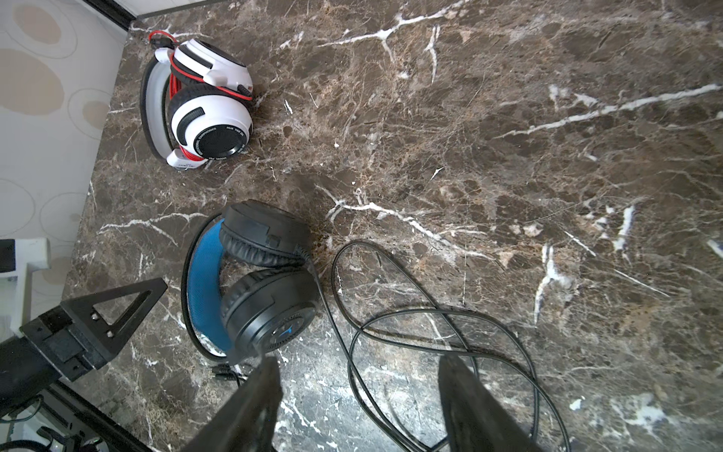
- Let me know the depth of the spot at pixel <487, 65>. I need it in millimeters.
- 285 mm
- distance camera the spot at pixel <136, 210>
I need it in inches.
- 18.4 in
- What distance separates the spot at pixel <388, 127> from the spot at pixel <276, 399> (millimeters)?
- 289 mm
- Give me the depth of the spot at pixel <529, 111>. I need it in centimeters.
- 26.5 cm
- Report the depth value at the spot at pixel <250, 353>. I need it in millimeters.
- 241 mm
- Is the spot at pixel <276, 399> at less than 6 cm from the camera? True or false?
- false
